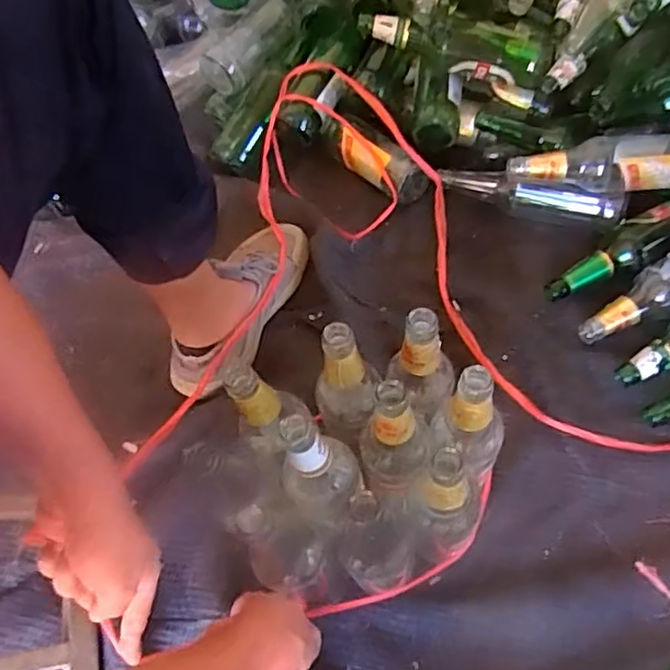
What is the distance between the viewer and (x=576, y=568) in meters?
0.644

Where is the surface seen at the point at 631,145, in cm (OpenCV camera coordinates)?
(37.5, -24.0, 75.6)

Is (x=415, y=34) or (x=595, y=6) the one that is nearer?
(x=595, y=6)

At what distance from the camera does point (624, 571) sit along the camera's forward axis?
63.0 cm

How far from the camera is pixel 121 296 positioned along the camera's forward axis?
0.912 meters

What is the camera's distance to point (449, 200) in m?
0.899

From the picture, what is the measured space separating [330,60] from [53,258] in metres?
0.490

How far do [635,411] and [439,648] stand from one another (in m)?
0.348

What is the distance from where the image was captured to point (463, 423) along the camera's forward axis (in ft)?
1.747

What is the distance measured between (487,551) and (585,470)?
0.144 meters

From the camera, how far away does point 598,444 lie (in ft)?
2.298

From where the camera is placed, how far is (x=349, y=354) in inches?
21.07

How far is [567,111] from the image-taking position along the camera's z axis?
0.887 metres

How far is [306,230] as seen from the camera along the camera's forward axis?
2.884ft

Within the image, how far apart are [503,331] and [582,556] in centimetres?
28.1

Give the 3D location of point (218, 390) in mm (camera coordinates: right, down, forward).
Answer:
(-137, 67, 774)

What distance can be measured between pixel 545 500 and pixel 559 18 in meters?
0.608

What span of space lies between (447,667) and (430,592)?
0.231 feet

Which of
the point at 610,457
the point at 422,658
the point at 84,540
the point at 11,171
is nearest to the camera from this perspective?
the point at 11,171

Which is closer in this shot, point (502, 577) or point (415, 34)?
point (502, 577)

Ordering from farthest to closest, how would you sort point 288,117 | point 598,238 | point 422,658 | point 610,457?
1. point 288,117
2. point 598,238
3. point 610,457
4. point 422,658

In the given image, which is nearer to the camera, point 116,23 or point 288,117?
point 116,23

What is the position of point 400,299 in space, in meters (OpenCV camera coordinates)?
(0.088, -0.046, 0.820)
